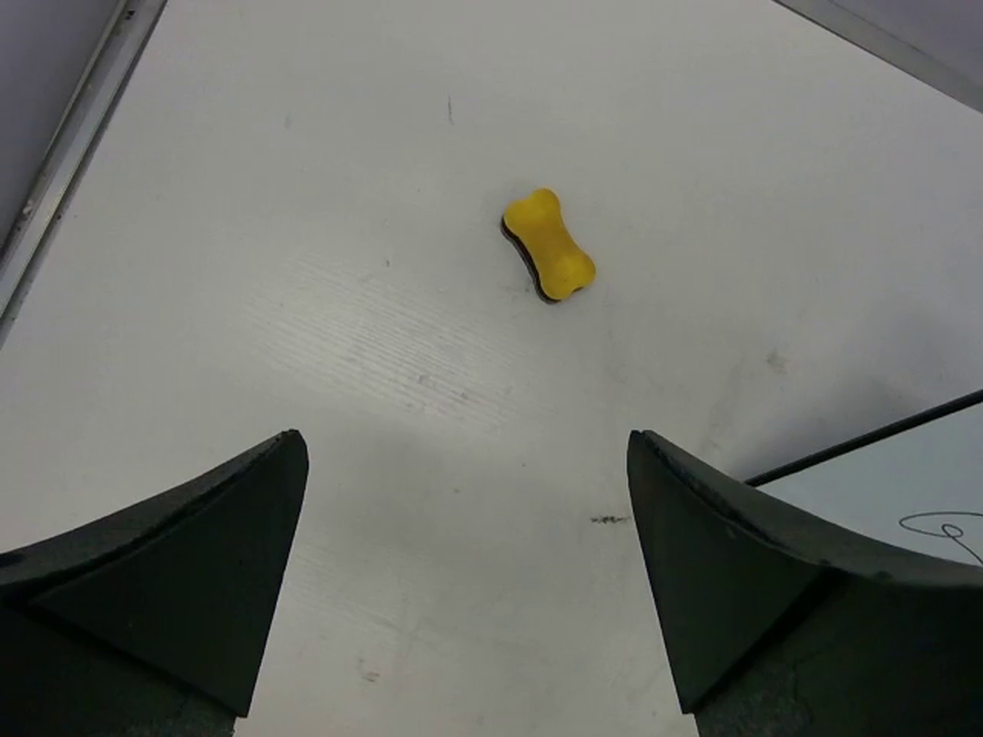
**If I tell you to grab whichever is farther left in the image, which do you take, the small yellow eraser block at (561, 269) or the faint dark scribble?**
The small yellow eraser block

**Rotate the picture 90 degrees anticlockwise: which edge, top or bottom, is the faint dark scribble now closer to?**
Top

